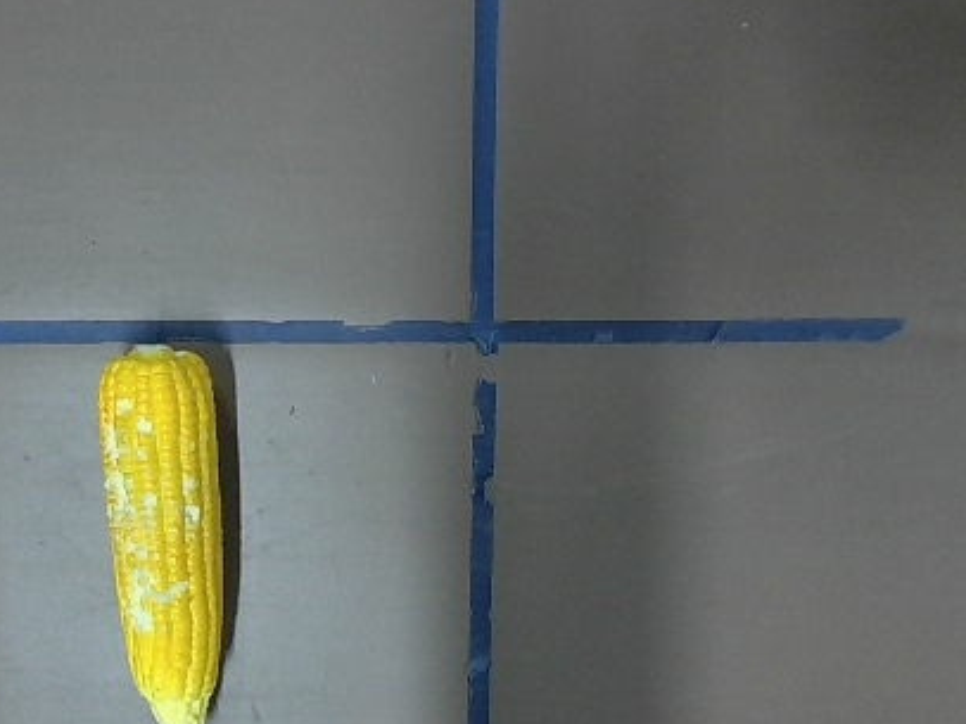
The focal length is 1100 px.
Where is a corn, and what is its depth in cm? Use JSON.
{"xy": [155, 388], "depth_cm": 44.6}
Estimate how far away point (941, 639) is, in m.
0.51
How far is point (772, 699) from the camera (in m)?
0.51
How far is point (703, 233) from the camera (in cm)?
48.1
